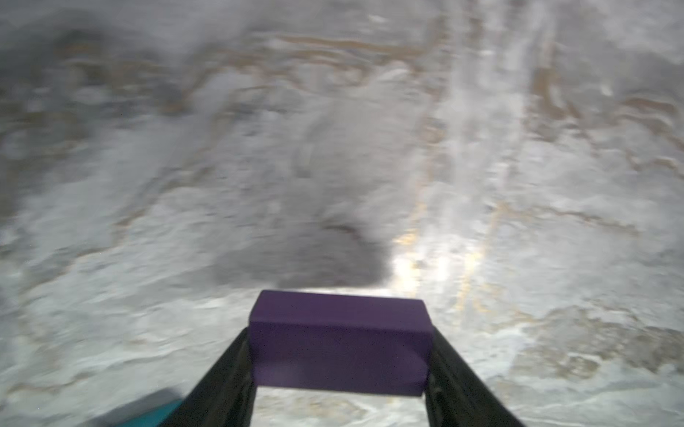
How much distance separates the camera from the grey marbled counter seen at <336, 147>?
10.4 centimeters.
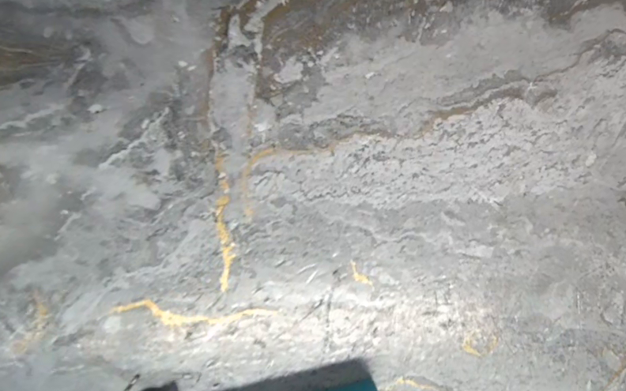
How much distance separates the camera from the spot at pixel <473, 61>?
16.7 centimeters.
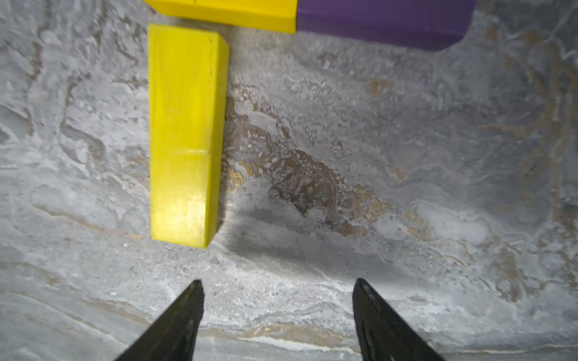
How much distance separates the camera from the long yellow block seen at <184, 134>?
8.8 centimeters.
